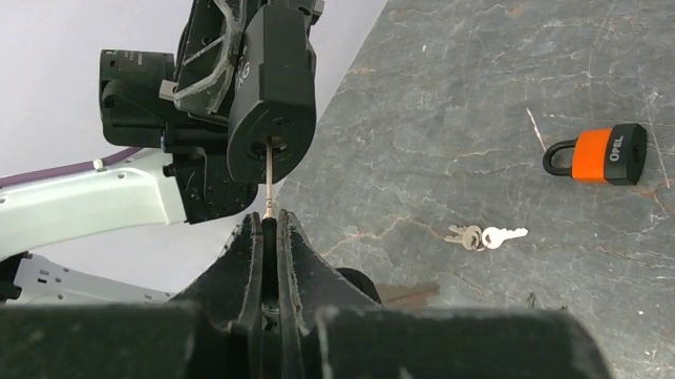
(1) What's the range from the camera to the key located at [493, 235]? I need it in meters.
Solution: 0.420
(2) Teleop here, how wide is the orange-and-black lock so I can set the jaws? I need it in meters.
Solution: 0.042
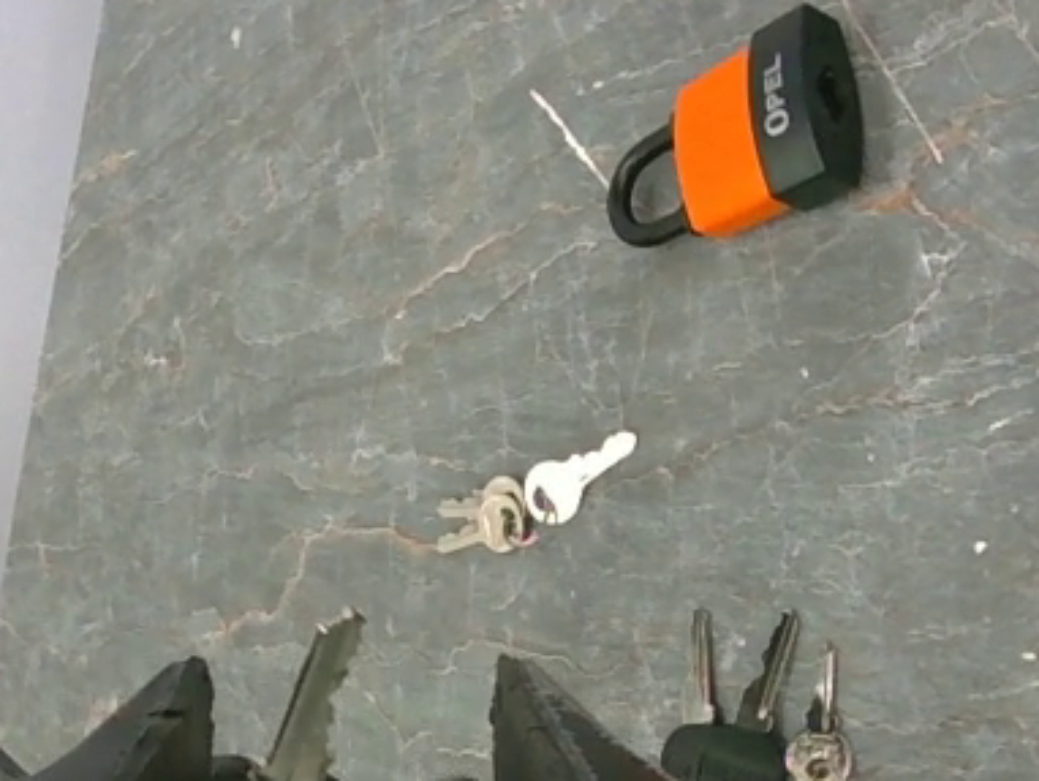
(3) What's the range from the camera to the thin silver key located at [297, 763]? I need it in meters.
Solution: 0.166
(4) Teleop here, how wide is the orange padlock so I can set the jaws? I need it in meters.
Solution: 0.042
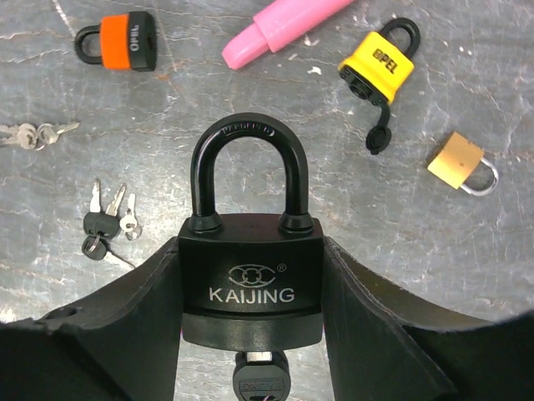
(5) What's the range from the camera to the padlock located at [458, 158]? I need it in meters.
Solution: 0.290
(6) Teleop here, how wide is the padlock located at [458, 158] so I can set the jaws? I need it in meters.
Solution: 0.037
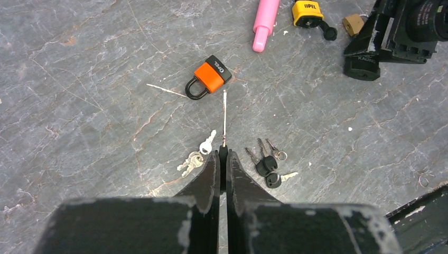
(7) What's the range from the camera to the black padlock located at [361, 65]? I need it in meters.
Solution: 0.386
